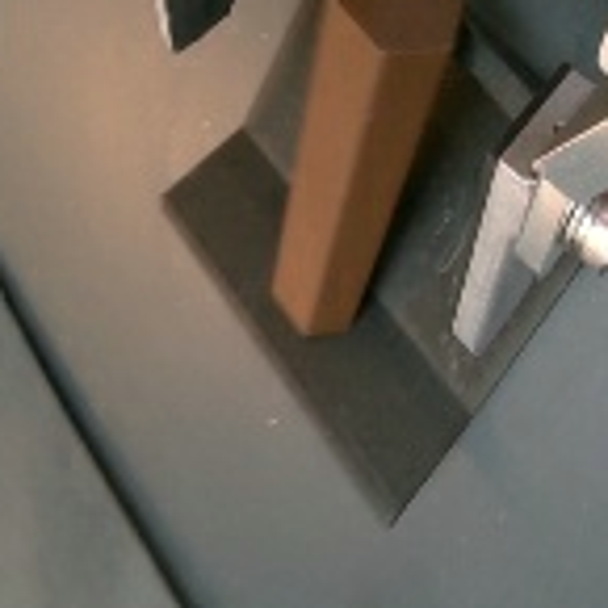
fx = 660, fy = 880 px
Q1. The surface at column 165, row 442 to the surface at column 270, row 433, how far?
[A] 12.9 cm [B] 5.9 cm
A1. B

Q2. Depth of the surface at column 270, row 433 from the viewer?
[A] 15.3 cm [B] 8.6 cm [C] 48.6 cm [D] 27.3 cm
A2. D

Q3. The surface at column 165, row 442 — depth?
[A] 47.9 cm [B] 30.4 cm
A3. B

Q4. Can you see whether the surface at column 169, row 438 or the surface at column 236, row 278 is farther from the camera?
[A] the surface at column 169, row 438 [B] the surface at column 236, row 278
A4. A

Q5. Is the surface at column 199, row 475 nearer to the point the photo was taken from than the surface at column 371, row 379?
[A] No [B] Yes
A5. A

Q6. Depth reading at the surface at column 203, row 576?
[A] 30.2 cm [B] 77.4 cm [C] 48.3 cm
A6. A

